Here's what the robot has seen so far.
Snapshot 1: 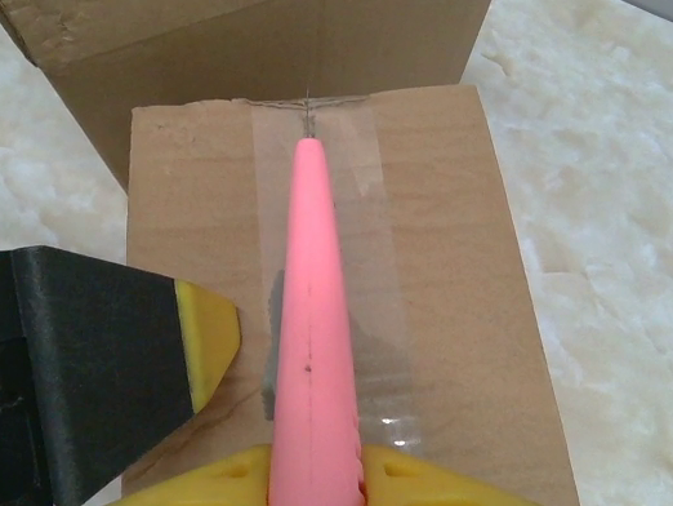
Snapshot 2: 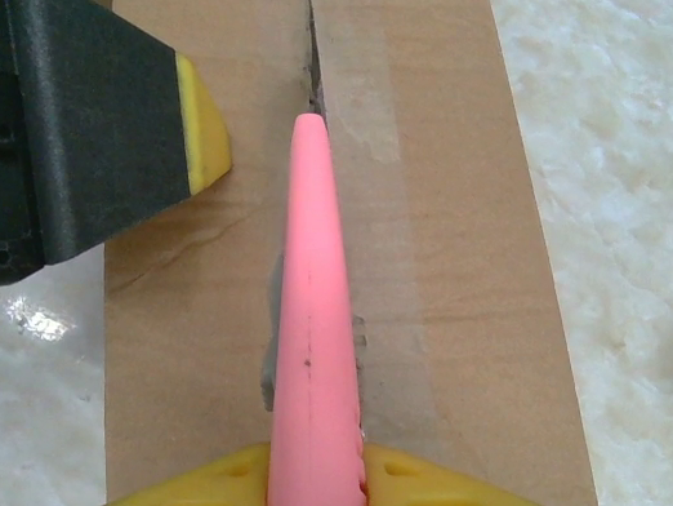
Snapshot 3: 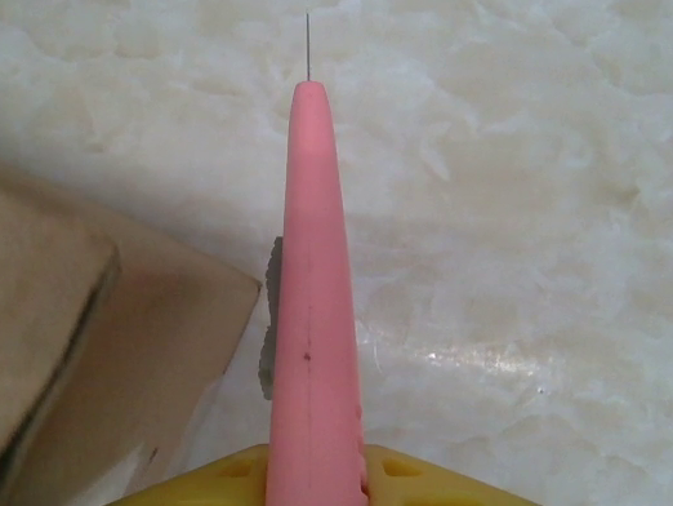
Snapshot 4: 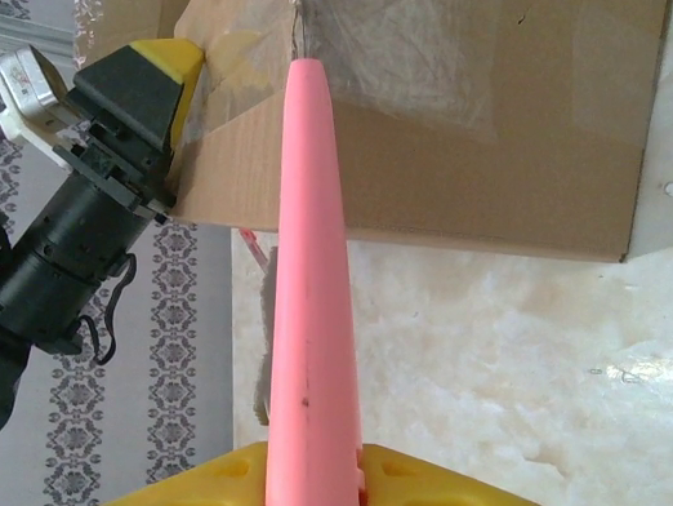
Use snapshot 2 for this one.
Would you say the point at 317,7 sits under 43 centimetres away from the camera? yep
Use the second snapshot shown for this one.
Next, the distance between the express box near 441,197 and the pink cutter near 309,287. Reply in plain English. The pink cutter near 309,287 lies at a distance from the express box near 441,197 of about 8.8 centimetres.
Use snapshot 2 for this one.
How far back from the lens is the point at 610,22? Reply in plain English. In camera coordinates, the point at 610,22 has a depth of 43.4 centimetres.
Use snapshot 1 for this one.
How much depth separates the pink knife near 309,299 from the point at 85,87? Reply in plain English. The depth of the point at 85,87 minus the depth of the pink knife near 309,299 comes out to 11.6 centimetres.
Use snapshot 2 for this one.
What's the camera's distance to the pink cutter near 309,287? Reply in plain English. The pink cutter near 309,287 sits 8.9 centimetres from the camera.
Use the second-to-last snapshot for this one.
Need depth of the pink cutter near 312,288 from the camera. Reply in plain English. The distance between the lens and the pink cutter near 312,288 is 8.6 centimetres.
